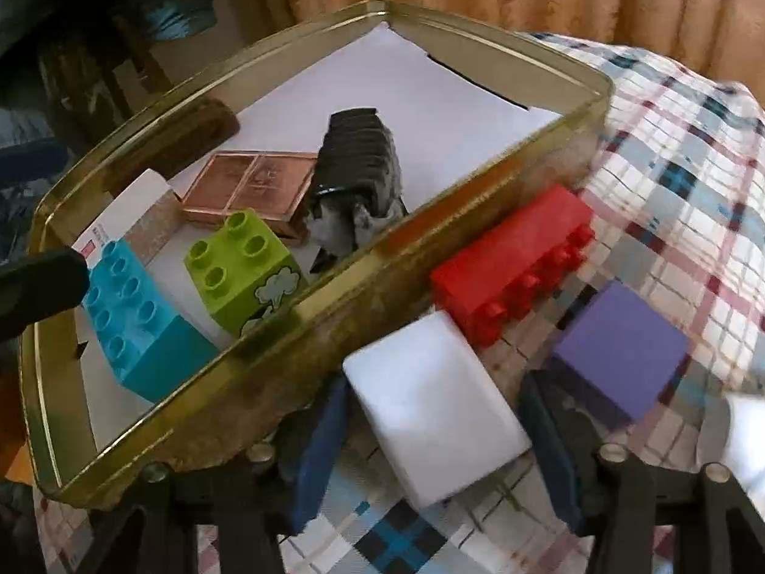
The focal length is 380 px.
> Which way in the image would the purple block located at (622, 350) need to slide to cover the white block located at (435, 411), left or right?
A) left
B) right
A) left
> Suppose a fan blew on the red brick located at (512, 264) from the side that faces the centre of the picture. Which way would it get pushed, right or left?
A) right
B) left
A) right
